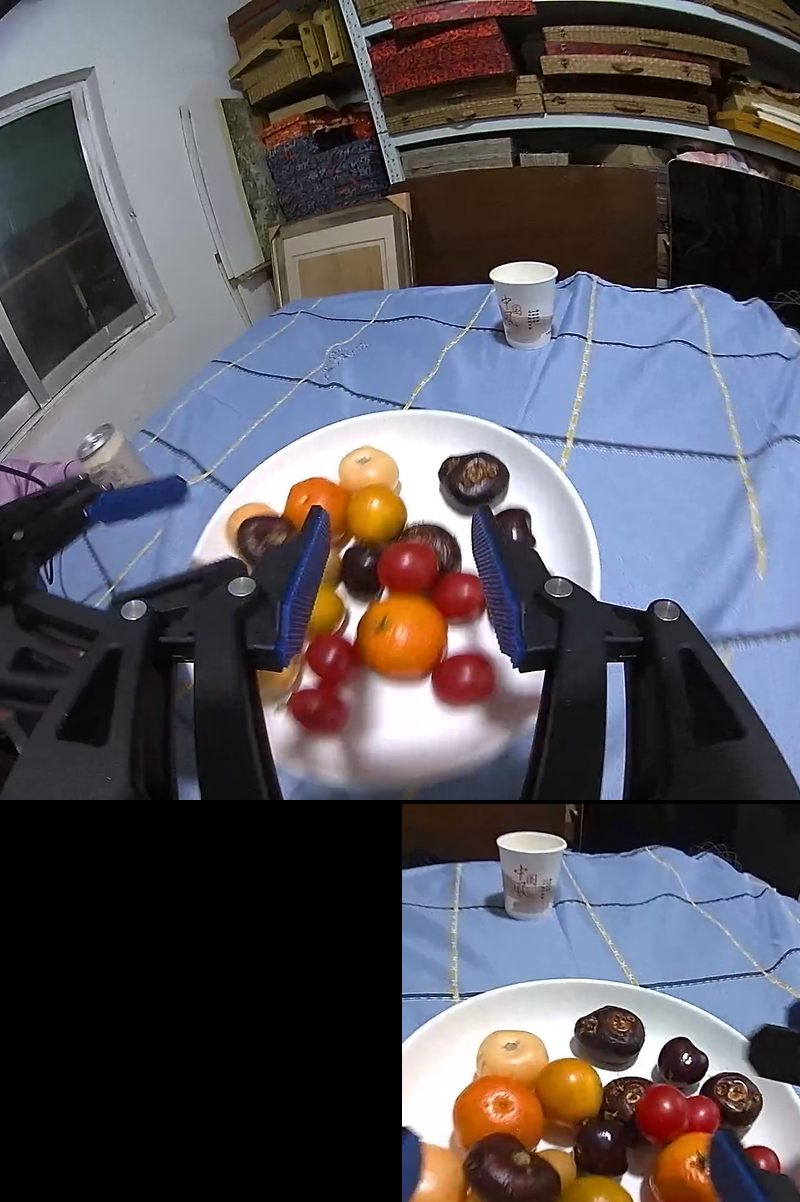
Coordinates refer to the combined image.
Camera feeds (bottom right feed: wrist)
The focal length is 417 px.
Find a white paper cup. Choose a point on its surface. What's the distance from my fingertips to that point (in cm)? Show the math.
Where the fingertips would meet: at (563, 1133), depth ≈ 13.1 cm
White paper cup: at (531, 874), depth ≈ 40.2 cm
Forward = object depth - fingertip depth = 40.2 - 13.1 = 27.1 cm
Right of the fingertips ≈ -3.2 cm
Down from the fingertips ≈ -18.7 cm
Straight-line distance = √(forward² + right² + down²) = √(27.1² + (-3.2)² + (-18.7)²) = 33.1 cm
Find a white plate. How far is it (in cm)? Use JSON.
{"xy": [408, 1086], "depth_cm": 22.3}
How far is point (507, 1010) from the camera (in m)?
0.278
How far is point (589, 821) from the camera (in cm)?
114.5
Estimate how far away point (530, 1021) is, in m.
0.284
